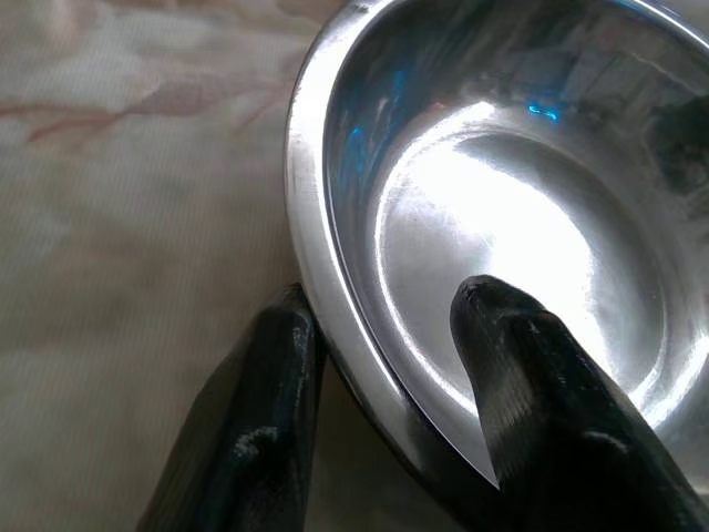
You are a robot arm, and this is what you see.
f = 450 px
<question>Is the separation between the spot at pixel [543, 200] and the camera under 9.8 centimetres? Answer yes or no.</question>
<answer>No</answer>
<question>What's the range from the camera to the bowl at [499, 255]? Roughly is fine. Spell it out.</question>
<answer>Fourteen centimetres</answer>
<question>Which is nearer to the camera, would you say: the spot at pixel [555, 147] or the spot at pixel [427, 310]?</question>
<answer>The spot at pixel [427, 310]</answer>
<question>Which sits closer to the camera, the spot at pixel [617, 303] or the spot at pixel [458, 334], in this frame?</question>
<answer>The spot at pixel [458, 334]</answer>
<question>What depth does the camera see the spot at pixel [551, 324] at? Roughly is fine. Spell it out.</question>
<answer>Seven centimetres</answer>
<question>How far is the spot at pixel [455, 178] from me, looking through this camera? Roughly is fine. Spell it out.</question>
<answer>Fifteen centimetres</answer>
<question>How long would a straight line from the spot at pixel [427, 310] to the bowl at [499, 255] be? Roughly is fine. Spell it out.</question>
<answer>Three centimetres</answer>
